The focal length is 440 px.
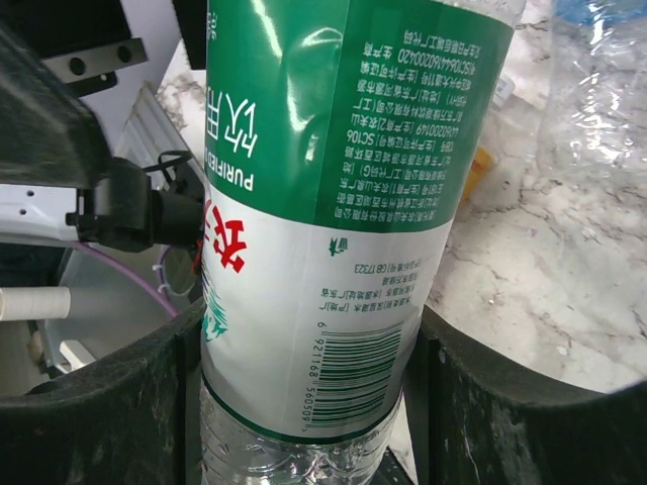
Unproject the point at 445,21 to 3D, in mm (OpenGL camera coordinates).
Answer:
(19, 34, -66)

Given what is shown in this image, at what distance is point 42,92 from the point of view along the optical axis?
73mm

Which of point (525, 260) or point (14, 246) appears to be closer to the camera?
point (525, 260)

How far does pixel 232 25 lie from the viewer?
0.072m

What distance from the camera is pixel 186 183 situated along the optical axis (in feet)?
1.873

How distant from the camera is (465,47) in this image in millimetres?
70

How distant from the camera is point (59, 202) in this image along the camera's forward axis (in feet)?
1.349

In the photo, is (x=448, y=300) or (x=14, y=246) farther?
(x=14, y=246)

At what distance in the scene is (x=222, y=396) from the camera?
10.2 centimetres

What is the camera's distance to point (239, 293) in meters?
0.089

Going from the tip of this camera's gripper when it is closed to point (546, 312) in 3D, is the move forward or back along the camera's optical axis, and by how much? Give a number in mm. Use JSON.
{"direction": "forward", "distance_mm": 126}

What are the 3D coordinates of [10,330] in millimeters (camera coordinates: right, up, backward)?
(-1594, -451, -2226)

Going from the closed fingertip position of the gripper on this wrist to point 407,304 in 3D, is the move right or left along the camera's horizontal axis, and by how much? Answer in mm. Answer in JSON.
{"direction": "right", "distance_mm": 23}

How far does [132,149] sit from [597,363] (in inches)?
26.89

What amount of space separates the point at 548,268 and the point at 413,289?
22.4cm

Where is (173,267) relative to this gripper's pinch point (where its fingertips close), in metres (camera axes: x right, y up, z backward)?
(-0.191, -0.013, -0.424)

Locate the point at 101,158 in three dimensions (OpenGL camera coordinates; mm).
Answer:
(-39, 15, -78)

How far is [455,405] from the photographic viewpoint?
0.255ft

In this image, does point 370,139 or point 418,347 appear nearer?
point 370,139

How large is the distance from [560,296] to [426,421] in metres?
0.212

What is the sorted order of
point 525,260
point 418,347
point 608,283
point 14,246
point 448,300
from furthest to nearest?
point 14,246 → point 448,300 → point 525,260 → point 608,283 → point 418,347

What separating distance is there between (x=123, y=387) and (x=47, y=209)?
0.405 meters

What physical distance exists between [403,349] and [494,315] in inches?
8.71

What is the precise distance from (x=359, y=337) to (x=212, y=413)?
0.044 metres

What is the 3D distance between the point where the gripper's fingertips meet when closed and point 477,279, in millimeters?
196

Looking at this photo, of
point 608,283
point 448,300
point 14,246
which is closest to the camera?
point 608,283

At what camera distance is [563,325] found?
0.881ft
